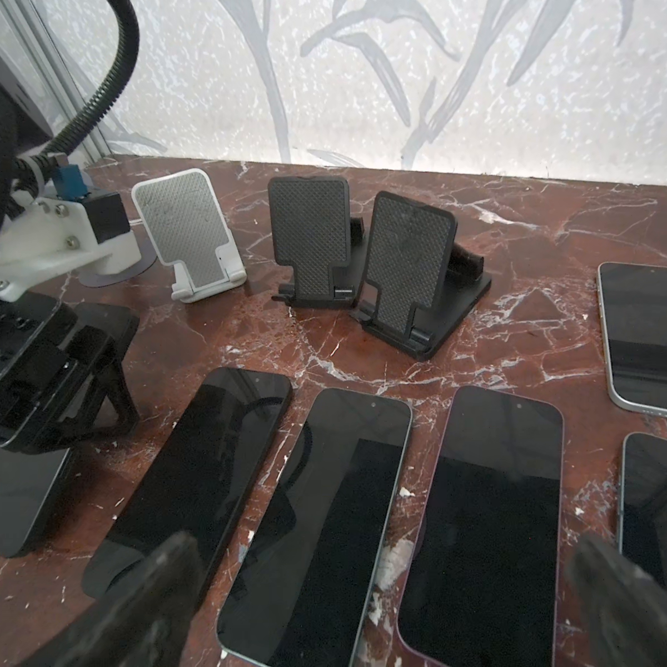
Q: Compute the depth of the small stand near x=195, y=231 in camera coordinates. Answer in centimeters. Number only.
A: 34.6
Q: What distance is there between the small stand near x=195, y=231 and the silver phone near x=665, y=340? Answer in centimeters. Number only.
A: 39.9
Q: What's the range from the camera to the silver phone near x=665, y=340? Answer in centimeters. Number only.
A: 28.0
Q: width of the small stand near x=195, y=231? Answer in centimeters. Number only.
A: 6.6
